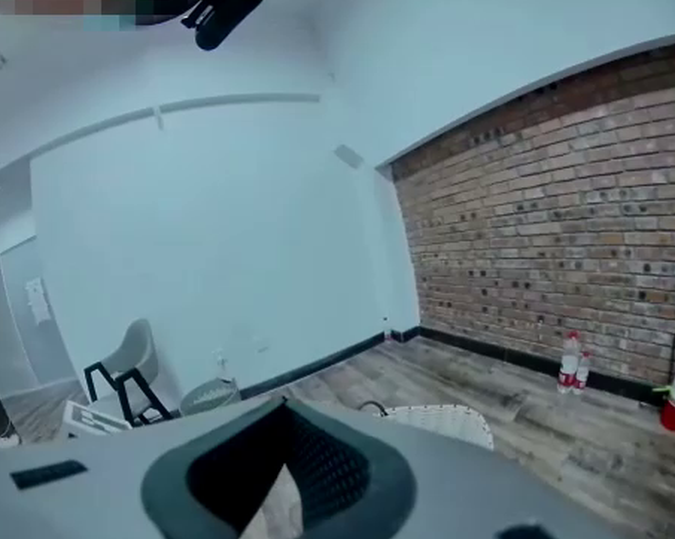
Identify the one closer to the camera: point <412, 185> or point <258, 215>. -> Point <258, 215>.
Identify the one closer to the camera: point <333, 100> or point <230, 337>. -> Point <230, 337>.
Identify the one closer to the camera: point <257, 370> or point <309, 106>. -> Point <257, 370>.
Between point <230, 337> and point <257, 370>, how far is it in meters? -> ~0.28 m.
